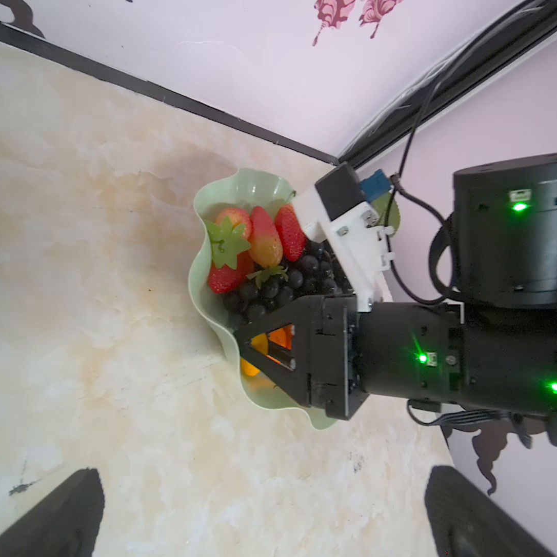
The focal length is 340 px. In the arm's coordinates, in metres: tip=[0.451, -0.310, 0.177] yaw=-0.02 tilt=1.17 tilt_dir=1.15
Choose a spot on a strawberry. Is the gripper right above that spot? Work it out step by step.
Strawberry: at (264, 240)
Going straight down, the gripper lands at: (66, 505)
Error right in the picture ≈ 0.092 m
Error up in the picture ≈ 0.188 m
Picture right, in the arm's axes = (cos(yaw), sin(yaw)) = (cos(-0.02), sin(-0.02)) = (1.000, -0.020)
Picture up, in the arm's axes = (-sin(yaw), cos(yaw)) = (0.020, 1.000)
Move = error right × picture right + error up × picture up = 0.092 × (1.000, -0.020) + 0.188 × (0.020, 1.000) = (0.096, 0.186) m
New position = tip + move = (0.451, -0.310) + (0.096, 0.186) = (0.547, -0.124) m
Length of the move = √(0.096² + 0.186²) = 0.209 m
Lined up (within 0.02 m)? 0.209 ≥ 0.02, so no
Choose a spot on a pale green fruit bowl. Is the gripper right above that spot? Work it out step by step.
Pale green fruit bowl: at (251, 189)
Going straight down, the gripper lands at: (66, 505)
Error right in the picture ≈ 0.082 m
Error up in the picture ≈ 0.246 m
Picture right, in the arm's axes = (cos(yaw), sin(yaw)) = (cos(-0.02), sin(-0.02)) = (1.000, -0.020)
Picture up, in the arm's axes = (-sin(yaw), cos(yaw)) = (0.020, 1.000)
Move = error right × picture right + error up × picture up = 0.082 × (1.000, -0.020) + 0.246 × (0.020, 1.000) = (0.087, 0.244) m
New position = tip + move = (0.451, -0.310) + (0.087, 0.244) = (0.538, -0.066) m
Length of the move = √(0.087² + 0.244²) = 0.259 m
Lined up (within 0.02 m)? 0.259 ≥ 0.02, so no
